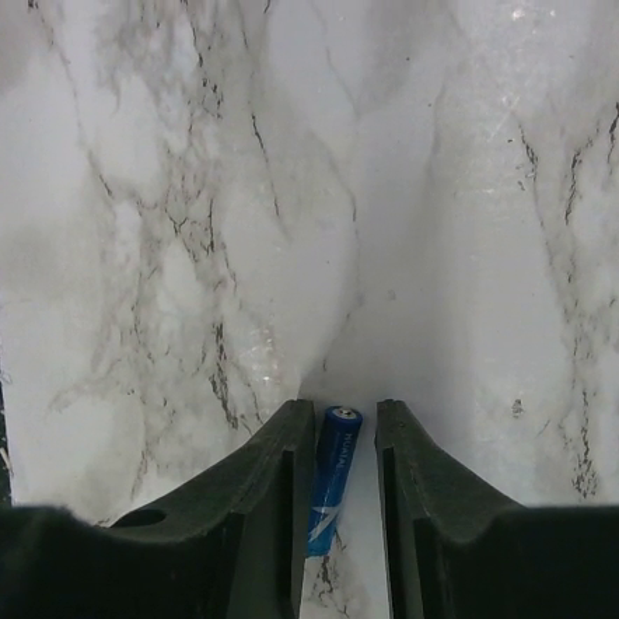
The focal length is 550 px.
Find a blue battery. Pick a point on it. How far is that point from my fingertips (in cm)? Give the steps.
Where the fingertips would meet: pixel (345, 412), depth: about 14.9 cm
Blue battery: pixel (343, 420), depth: about 14.9 cm
Ahead = object depth - fingertip depth = 14.9 - 14.9 = 0.0 cm
Right of the fingertips: about 0.0 cm
Down from the fingertips: about 0.2 cm
Total distance = sqrt(ahead^2 + right^2 + down^2) = sqrt(0.0^2 + 0.0^2 + 0.2^2) = 0.2 cm
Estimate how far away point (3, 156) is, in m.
0.146
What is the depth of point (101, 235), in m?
0.149
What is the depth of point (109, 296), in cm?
15.2
